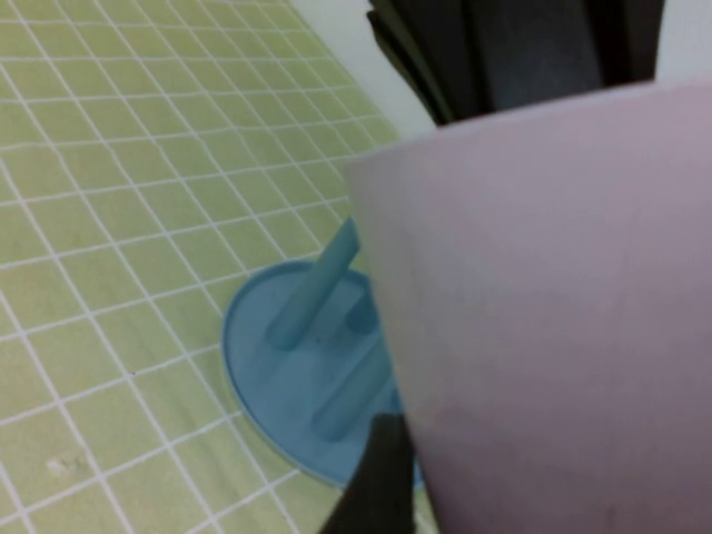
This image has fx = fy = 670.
What's the range from the camera to the spot at pixel 73,162? Reply in plain English.
=> Looks like 49.2 cm.
Assess if the cup stand @ 279,379 is at a larger distance from the camera than the spot at pixel 41,110. Return a boolean.
=> False
I need to know: is the spot at pixel 263,514 nearer the camera than the spot at pixel 164,220 is? Return a boolean.
=> True
Estimate the true distance between the cup stand @ 279,379 and the blue pegs @ 317,279. Reply in plain English.
=> ~7.6 cm
Along the camera's depth axis, how much farther is the spot at pixel 105,156 than the blue pegs @ 317,279? Reply in plain English.
=> Roughly 9.6 cm farther from the camera.
The spot at pixel 118,384 — depth? Reply in plain English.
=> That's 39.2 cm.
